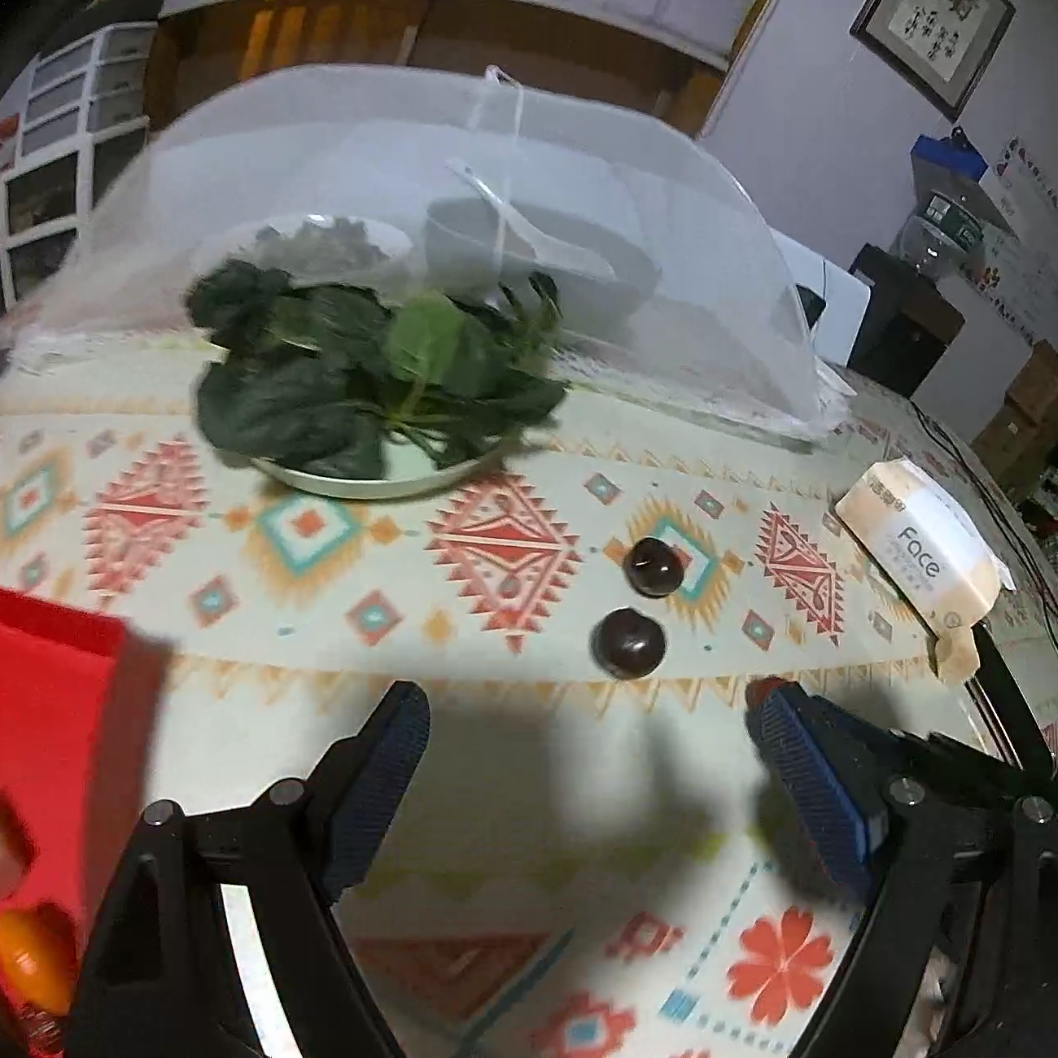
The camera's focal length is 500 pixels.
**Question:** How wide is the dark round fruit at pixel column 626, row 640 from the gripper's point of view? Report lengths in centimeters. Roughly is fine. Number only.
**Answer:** 3

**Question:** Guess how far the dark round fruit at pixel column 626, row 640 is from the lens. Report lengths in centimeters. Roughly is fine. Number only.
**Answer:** 19

